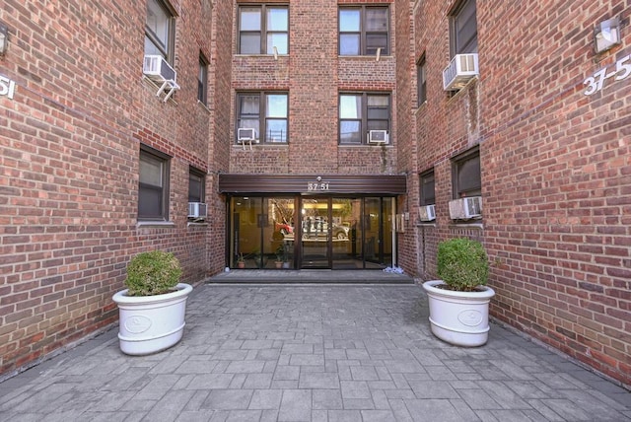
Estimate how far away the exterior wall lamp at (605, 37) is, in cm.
248.8
